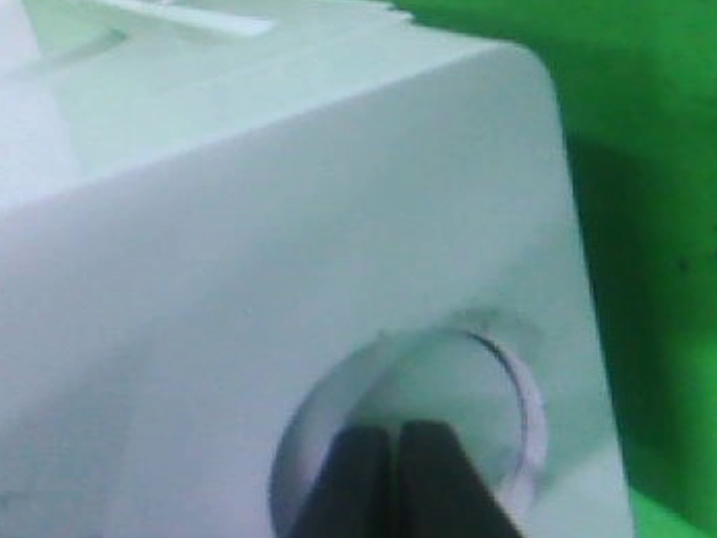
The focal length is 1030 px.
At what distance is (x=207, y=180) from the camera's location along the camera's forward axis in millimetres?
103

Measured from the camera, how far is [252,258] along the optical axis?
4.18 inches

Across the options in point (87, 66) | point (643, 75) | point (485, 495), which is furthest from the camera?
point (87, 66)

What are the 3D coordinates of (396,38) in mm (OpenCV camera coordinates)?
(5, -30, 131)

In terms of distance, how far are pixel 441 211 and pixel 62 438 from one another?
1.80 inches

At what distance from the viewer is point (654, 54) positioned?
12.1 cm

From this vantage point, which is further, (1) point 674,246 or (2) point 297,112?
(1) point 674,246

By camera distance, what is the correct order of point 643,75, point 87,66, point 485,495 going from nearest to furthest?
point 485,495 < point 643,75 < point 87,66

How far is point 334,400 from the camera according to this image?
114 millimetres

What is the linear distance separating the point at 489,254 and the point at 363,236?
0.015m

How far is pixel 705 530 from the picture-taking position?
14.8 centimetres

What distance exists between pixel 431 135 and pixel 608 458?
0.050 metres

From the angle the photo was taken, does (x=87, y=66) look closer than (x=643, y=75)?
No

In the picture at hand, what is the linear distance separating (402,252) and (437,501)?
2.8 cm

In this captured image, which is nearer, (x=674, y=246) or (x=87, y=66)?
(x=674, y=246)

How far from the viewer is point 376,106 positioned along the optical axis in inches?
4.21

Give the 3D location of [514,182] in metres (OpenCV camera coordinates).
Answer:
(0.017, -0.010, 0.114)

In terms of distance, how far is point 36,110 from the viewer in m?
0.144

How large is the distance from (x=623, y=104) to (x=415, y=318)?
4.1cm

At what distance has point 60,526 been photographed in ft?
0.352

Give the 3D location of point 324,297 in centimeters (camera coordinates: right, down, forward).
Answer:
(-0.4, 0.3, 11.0)

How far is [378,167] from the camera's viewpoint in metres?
0.108
